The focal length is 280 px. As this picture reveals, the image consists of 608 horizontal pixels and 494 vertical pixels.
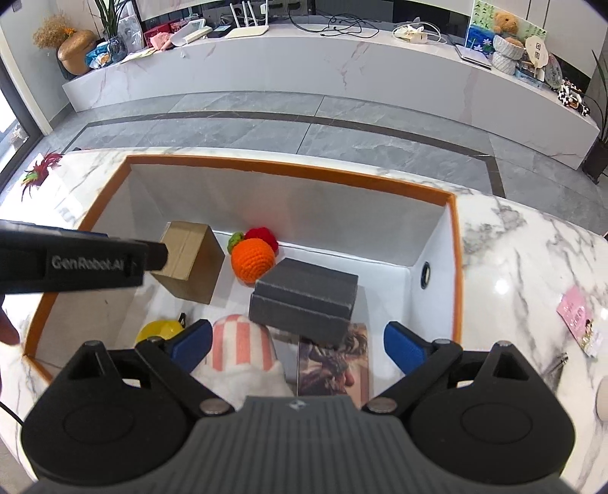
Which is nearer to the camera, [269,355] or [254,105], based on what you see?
[269,355]

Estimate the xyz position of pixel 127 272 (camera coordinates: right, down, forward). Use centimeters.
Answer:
(-7.2, 0.7, 10.3)

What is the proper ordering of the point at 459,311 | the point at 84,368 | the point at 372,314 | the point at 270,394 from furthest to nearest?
the point at 372,314 → the point at 270,394 → the point at 459,311 → the point at 84,368

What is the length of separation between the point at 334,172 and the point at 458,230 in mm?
93

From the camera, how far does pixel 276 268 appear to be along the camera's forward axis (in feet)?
0.739

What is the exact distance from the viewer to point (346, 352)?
21.7 cm

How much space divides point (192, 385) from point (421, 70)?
1.282 m

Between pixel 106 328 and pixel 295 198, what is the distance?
0.234 meters

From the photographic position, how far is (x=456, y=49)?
0.875m

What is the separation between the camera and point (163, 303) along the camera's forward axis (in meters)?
0.277

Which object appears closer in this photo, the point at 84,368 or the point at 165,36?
the point at 84,368

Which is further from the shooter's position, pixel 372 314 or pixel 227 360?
pixel 372 314

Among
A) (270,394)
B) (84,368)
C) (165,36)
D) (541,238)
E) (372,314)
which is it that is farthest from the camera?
(165,36)

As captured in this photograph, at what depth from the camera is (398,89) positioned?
1.035 meters

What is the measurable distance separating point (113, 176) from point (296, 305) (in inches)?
8.29

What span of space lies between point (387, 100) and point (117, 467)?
1.367 meters

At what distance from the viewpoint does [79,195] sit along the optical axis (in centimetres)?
38.8

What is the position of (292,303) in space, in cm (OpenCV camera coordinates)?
(-0.5, 3.3, 19.6)

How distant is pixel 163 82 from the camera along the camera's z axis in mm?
1269

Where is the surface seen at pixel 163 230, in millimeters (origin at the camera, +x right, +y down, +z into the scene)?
(-167, -31, 319)

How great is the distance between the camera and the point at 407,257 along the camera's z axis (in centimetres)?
24.9

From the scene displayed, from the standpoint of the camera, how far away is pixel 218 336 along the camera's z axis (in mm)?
197

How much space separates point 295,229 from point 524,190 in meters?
1.090
